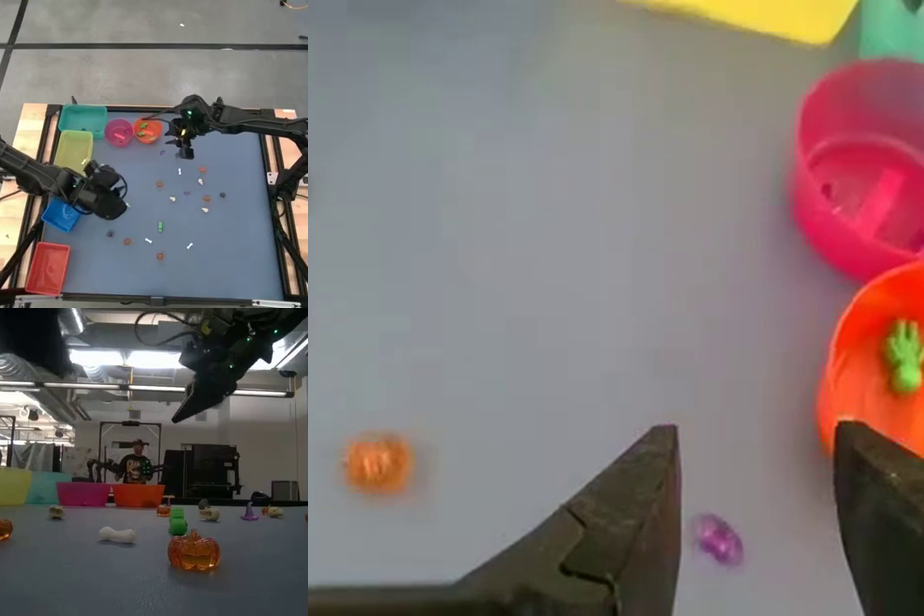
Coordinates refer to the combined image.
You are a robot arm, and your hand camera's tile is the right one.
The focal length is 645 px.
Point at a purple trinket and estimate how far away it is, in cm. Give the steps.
Pixel: (719, 538)
Endpoints: (697, 519), (741, 563)
Apparent size = sqrt((741 - 697)**2 + (563 - 519)**2) = 62 px
Actual size ~ 2.5 cm
Distance from the camera = focal length * actual size / apparent size = 645 * 2.5 / 62 = 26.0 cm
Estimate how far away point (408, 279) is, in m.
0.28
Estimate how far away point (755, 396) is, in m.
0.29
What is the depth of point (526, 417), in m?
0.27
